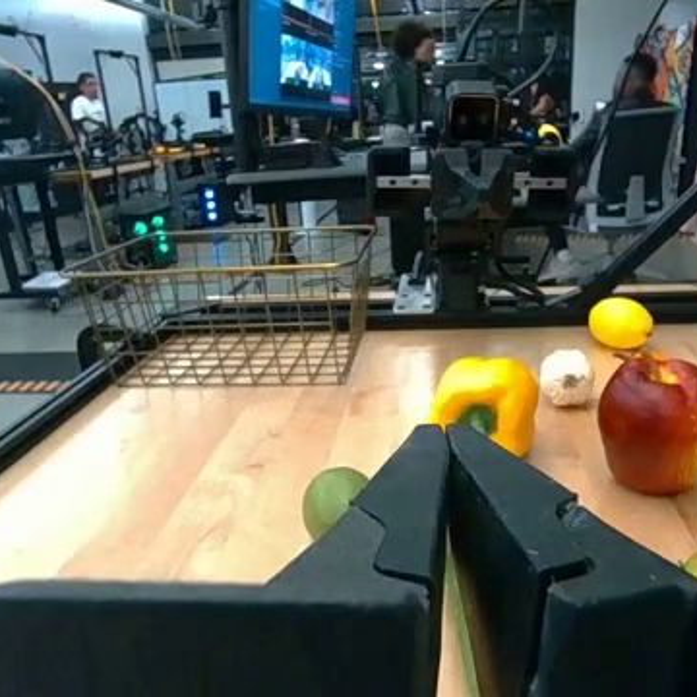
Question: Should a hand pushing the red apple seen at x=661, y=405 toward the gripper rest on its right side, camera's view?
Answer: yes

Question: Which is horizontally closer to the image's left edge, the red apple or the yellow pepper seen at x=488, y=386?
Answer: the yellow pepper

